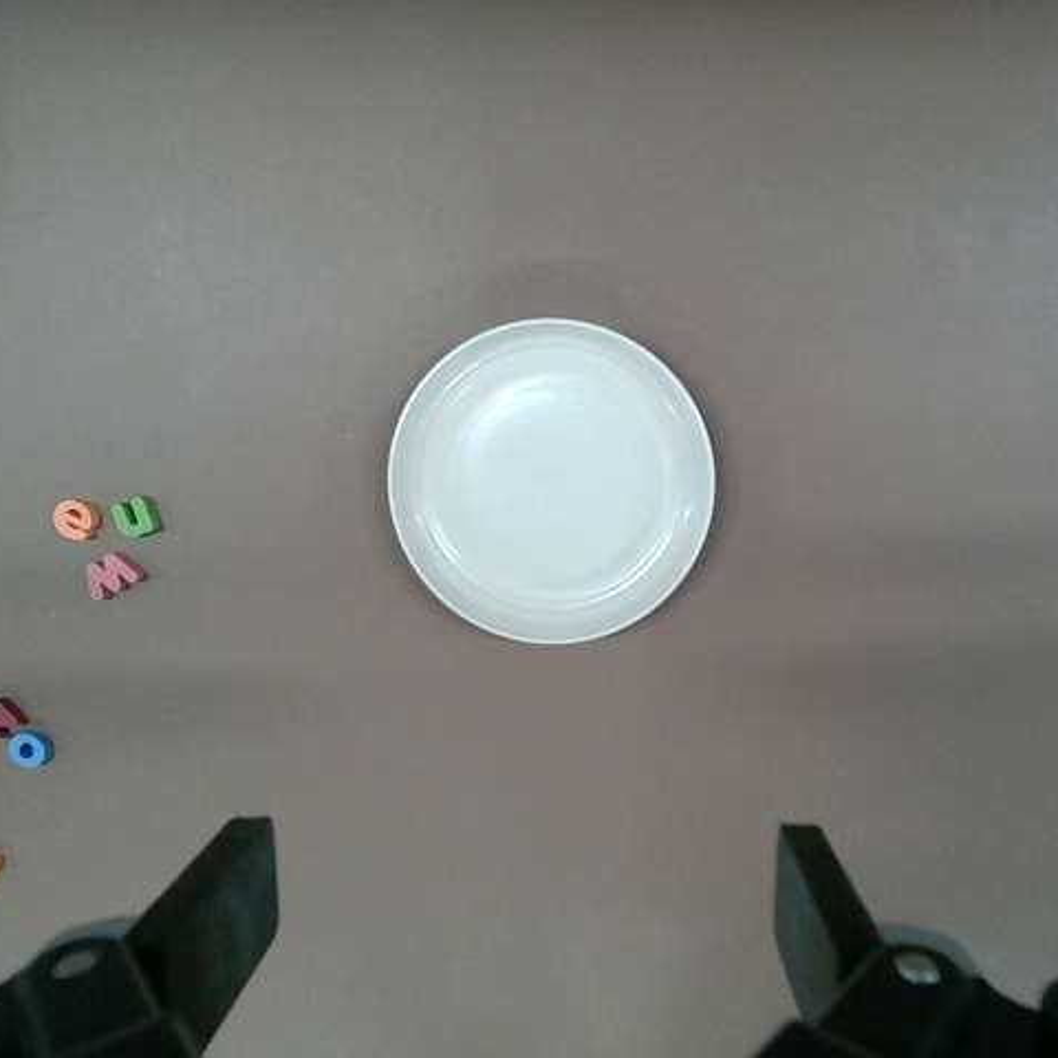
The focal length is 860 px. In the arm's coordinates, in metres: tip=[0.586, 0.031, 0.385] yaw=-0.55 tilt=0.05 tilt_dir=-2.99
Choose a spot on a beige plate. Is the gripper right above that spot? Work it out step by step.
Beige plate: at (552, 479)
Where the gripper would land: (591, 536)
Error right in the picture ~ -0.024 m
Error up in the picture ~ 0.036 m
Picture right, in the arm's axes = (cos(yaw), sin(yaw)) = (cos(-0.55), sin(-0.55)) = (0.853, -0.523)
Picture up, in the arm's axes = (-sin(yaw), cos(yaw)) = (0.523, 0.853)
Move = error right * picture right + error up * picture up = -0.024 * (0.853, -0.523) + 0.036 * (0.523, 0.853) = (-0.002, 0.043) m
New position = tip + move = (0.586, 0.031) + (-0.002, 0.043) = (0.584, 0.074) m
Distance to move = sqrt((-0.002)**2 + 0.043**2) = 0.043 m
Lined up (within 0.02 m)? 0.043 >= 0.02, so no
